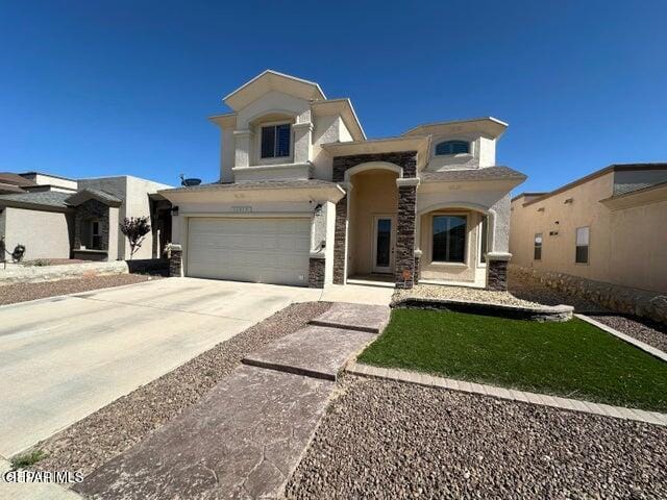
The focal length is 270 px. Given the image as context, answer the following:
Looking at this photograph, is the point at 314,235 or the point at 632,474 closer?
the point at 632,474

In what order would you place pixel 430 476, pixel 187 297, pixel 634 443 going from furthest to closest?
pixel 187 297
pixel 634 443
pixel 430 476

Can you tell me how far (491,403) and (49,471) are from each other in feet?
13.9

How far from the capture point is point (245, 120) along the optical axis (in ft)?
39.4

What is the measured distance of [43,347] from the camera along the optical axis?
14.6 feet

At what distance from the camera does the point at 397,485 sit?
208 cm

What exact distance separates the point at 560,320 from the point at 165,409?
828 centimetres

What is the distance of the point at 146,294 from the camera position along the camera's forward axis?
8.34 m

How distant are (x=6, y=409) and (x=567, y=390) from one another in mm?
6554

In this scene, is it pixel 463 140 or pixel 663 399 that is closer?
pixel 663 399

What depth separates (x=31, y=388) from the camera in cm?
334

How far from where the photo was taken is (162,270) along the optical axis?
13.3 meters

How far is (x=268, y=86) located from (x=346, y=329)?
426 inches

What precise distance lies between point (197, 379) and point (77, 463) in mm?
1365

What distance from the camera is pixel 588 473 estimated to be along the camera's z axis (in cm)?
227

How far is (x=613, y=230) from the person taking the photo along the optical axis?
9.98 meters

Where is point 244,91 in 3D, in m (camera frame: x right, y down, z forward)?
(-3.82, -6.81, 11.70)

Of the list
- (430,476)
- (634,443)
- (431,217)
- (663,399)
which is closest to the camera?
(430,476)

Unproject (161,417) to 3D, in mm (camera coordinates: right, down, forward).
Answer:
(-1781, 1727, 2818)

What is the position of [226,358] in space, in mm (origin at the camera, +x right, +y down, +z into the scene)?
(-1637, 1669, 4184)

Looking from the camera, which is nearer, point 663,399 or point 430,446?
point 430,446

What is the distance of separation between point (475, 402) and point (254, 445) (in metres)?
2.50

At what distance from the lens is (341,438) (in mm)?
2574
